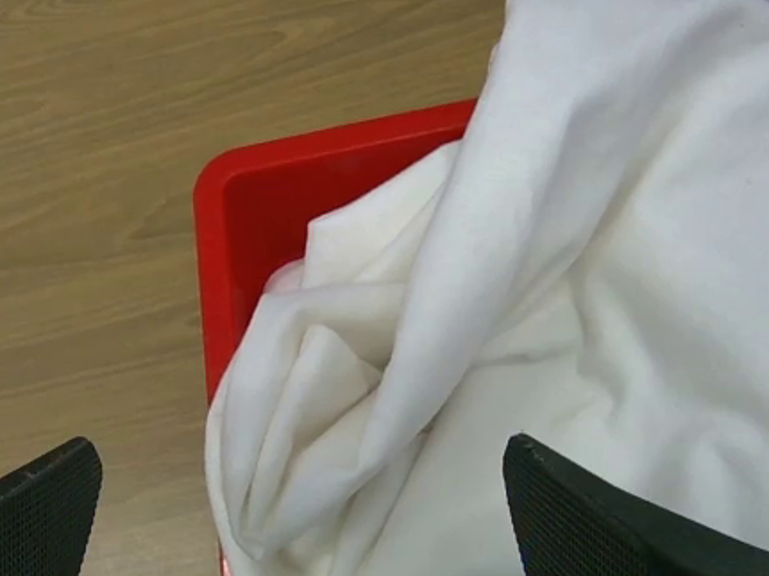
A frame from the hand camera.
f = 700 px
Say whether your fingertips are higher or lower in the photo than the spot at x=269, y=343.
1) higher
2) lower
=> 2)
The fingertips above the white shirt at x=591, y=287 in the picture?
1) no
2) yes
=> 1)
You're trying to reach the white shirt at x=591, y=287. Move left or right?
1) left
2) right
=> 2)
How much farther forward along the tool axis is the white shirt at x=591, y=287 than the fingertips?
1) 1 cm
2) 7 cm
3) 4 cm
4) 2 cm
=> 2)
